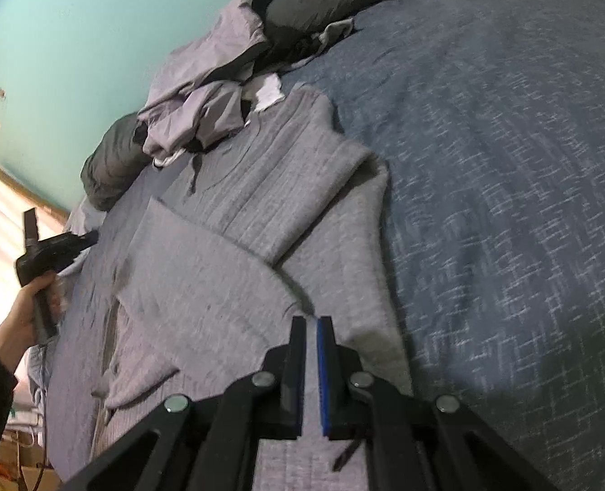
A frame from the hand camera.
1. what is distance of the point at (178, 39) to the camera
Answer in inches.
30.0 in
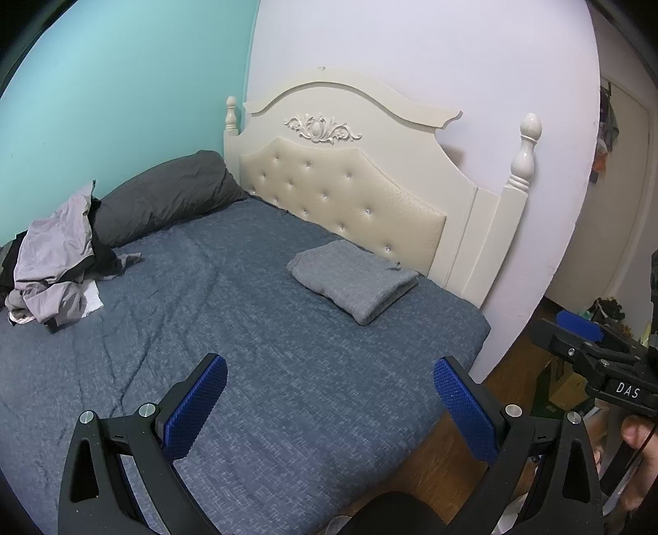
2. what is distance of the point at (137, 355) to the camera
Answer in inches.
17.3 in
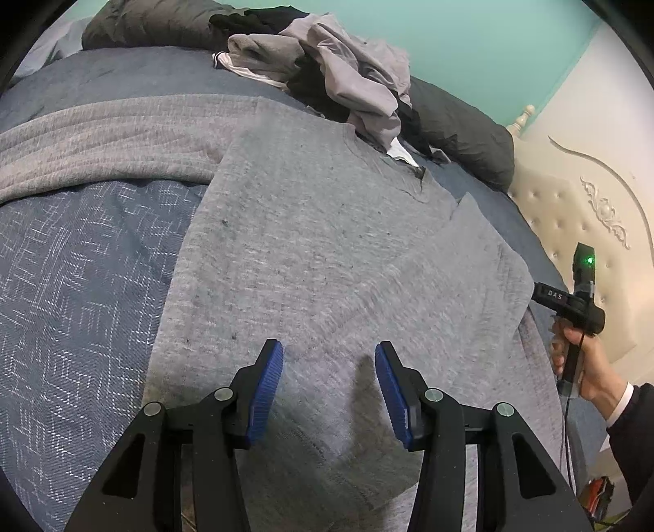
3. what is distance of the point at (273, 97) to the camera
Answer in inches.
13.7 in
